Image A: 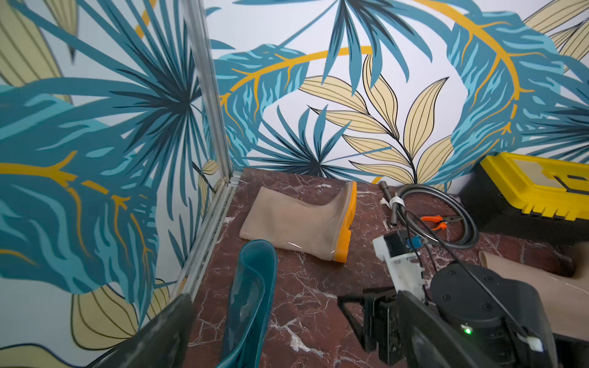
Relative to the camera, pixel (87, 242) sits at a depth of 0.266m.
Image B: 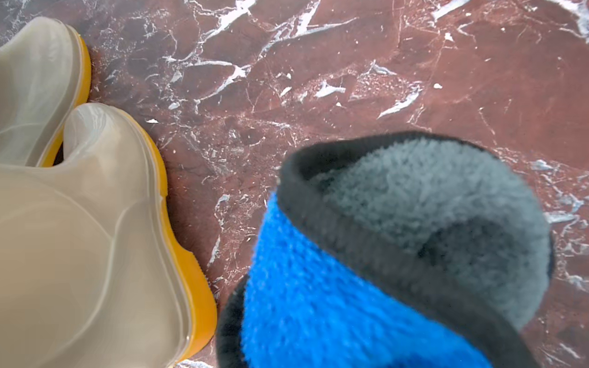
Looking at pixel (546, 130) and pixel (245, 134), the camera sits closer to pixel (546, 130).
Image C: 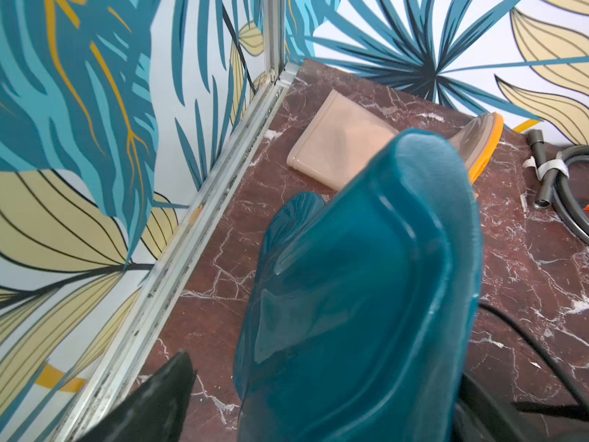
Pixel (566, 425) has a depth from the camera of 0.283m.
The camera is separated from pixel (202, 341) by 0.304m.
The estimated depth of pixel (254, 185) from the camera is 0.392m.
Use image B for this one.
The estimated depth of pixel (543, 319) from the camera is 0.176m.
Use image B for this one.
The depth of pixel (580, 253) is 0.180m.
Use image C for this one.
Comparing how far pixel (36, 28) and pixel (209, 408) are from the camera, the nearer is pixel (36, 28).
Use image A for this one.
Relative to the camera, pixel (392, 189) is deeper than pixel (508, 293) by 0.527m.
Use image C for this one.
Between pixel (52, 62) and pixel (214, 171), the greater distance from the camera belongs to pixel (214, 171).
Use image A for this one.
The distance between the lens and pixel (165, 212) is 0.429m.
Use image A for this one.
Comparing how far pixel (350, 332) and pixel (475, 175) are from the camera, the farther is pixel (475, 175).
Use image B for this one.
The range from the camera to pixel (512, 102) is 0.221m.
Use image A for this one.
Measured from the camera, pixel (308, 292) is 0.467m away.
